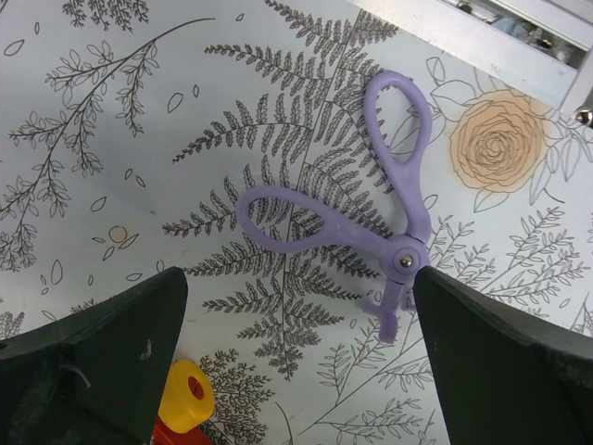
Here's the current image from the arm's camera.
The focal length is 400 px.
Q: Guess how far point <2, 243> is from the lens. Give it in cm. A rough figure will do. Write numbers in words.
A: sixteen centimetres
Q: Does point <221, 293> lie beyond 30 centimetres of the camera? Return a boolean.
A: false
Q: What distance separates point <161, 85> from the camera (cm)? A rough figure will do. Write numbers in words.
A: fifteen centimetres
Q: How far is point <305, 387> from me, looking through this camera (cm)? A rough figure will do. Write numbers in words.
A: nineteen centimetres
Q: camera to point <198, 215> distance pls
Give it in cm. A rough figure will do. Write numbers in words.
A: sixteen centimetres
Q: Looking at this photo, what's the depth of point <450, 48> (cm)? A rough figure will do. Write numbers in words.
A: seventeen centimetres
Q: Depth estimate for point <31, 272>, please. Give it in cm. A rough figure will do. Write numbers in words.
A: seventeen centimetres
